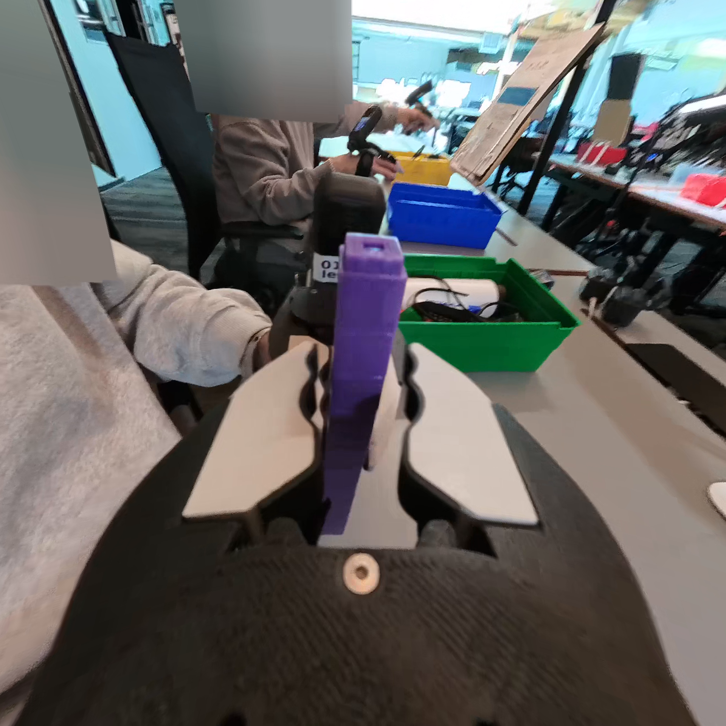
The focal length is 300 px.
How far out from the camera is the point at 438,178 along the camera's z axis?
1.298 meters

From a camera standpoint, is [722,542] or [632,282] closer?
[722,542]

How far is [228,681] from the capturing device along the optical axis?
4.0 centimetres

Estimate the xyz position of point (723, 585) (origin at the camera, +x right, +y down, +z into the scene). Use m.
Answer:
(0.337, 0.207, 0.284)

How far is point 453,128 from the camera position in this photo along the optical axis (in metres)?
4.111

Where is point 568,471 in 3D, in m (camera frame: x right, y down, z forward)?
(0.244, 0.128, 0.361)

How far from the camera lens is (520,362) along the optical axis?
18.39 inches

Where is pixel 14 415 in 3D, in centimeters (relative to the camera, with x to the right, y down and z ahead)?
(-24.0, 3.6, 21.0)

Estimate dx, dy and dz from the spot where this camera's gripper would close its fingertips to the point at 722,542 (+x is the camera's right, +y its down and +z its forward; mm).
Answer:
(370, 192, 168)

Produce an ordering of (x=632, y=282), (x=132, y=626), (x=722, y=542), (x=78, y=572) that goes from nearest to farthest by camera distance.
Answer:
(x=132, y=626) → (x=78, y=572) → (x=722, y=542) → (x=632, y=282)

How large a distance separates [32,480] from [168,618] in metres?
0.279

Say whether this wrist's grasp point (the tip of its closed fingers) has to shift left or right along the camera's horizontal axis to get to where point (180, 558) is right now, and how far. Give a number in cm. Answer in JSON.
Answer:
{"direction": "left", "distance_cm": 3.3}

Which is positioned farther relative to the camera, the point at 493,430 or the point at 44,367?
the point at 44,367

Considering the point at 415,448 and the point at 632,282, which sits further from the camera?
the point at 632,282

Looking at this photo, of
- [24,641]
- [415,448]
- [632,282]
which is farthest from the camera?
[632,282]

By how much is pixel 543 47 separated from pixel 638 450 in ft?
4.409

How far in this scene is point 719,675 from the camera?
23.7 centimetres

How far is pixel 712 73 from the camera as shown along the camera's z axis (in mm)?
4058

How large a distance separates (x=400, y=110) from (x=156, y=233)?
2502mm

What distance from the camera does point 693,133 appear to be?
2.219 m

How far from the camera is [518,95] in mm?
1015

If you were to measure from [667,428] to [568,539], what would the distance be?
531 mm

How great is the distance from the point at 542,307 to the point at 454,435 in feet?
1.610

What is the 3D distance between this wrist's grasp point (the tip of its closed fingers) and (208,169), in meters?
1.197

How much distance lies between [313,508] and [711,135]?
3570mm

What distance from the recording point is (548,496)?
68mm

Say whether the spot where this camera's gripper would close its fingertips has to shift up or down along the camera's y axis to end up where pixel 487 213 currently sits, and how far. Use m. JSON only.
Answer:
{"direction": "up", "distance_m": 0.373}
